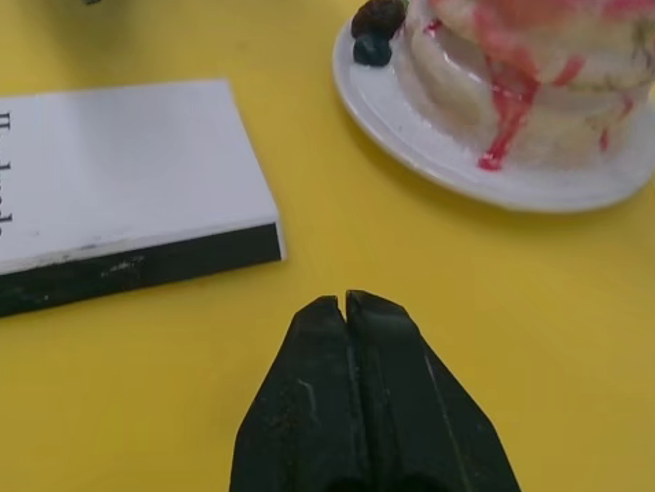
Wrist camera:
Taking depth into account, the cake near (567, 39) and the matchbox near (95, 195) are 13.2 cm apart.
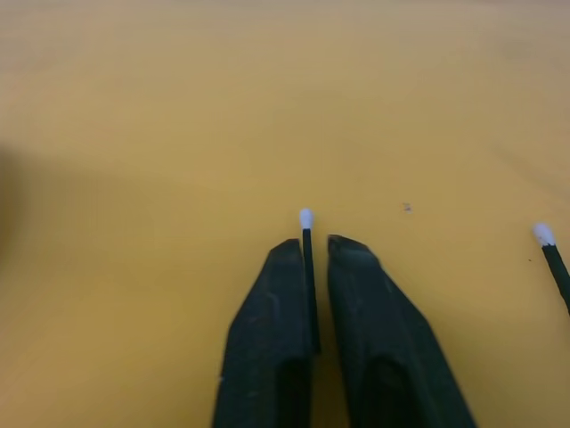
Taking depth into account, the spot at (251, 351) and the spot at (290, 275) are 1.9 cm apart.
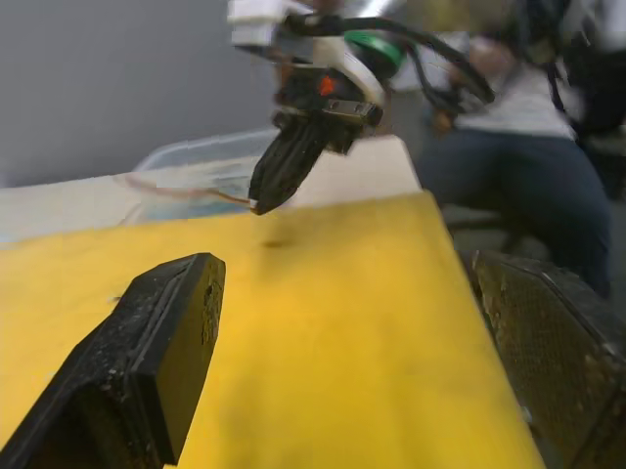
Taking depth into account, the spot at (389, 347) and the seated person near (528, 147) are 86.2 cm apart.
